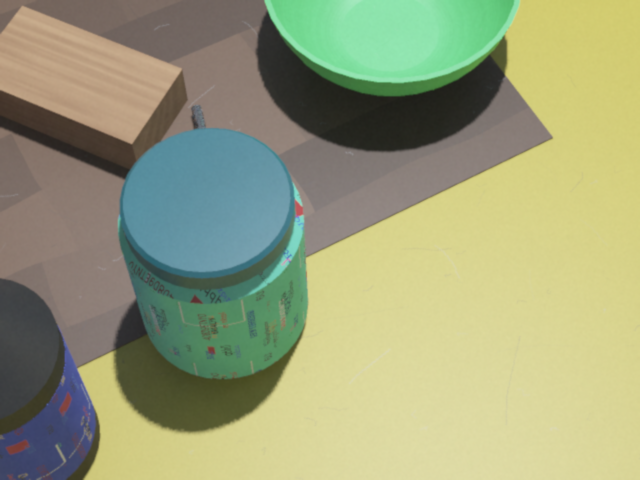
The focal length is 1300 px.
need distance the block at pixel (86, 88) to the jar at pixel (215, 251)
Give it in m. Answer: roughly 0.187 m
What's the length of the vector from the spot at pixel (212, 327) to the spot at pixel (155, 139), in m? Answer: roughly 0.160 m
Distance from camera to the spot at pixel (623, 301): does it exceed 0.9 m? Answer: no
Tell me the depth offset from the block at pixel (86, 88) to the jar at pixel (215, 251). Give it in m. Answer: roughly -0.143 m
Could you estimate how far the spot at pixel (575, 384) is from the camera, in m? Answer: roughly 0.649 m
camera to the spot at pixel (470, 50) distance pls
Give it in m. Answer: roughly 0.731 m
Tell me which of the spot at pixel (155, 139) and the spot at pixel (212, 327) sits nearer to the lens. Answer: the spot at pixel (212, 327)
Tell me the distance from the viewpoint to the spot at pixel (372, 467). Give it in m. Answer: roughly 0.629 m
